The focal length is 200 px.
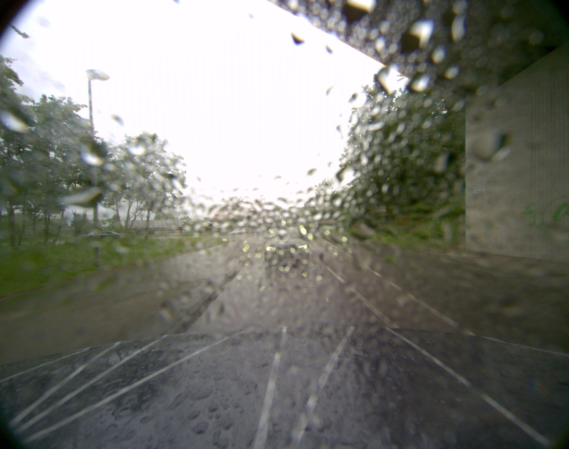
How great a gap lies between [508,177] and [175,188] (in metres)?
18.8

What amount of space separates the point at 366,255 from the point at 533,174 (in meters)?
6.24

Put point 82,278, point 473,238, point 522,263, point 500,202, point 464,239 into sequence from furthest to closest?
point 464,239 > point 473,238 > point 500,202 > point 522,263 > point 82,278

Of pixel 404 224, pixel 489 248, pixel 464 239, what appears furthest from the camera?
pixel 404 224

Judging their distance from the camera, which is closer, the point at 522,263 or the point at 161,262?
the point at 522,263

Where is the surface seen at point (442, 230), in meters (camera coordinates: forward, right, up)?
(12.54, 9.85, -0.25)

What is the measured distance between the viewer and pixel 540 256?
6.48 meters

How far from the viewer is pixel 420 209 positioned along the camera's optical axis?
19.6 m

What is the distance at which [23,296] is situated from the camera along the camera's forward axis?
4522 millimetres

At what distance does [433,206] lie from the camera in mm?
19280

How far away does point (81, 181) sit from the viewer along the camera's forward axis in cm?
1151

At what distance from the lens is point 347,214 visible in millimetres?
28674

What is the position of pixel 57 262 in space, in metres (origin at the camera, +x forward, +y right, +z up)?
(6.28, -7.18, -1.13)

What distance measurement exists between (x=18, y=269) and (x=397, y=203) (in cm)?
2440

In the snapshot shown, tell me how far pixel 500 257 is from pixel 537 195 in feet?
8.41

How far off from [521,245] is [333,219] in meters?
30.3

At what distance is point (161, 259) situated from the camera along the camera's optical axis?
363 inches

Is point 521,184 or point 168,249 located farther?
point 168,249

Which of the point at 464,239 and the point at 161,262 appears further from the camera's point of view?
the point at 464,239

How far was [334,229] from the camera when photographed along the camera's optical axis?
33777mm

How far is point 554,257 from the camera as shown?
20.1ft

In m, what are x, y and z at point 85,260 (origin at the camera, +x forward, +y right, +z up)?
(6.94, -6.95, -1.18)

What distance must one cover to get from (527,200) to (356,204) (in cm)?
1542
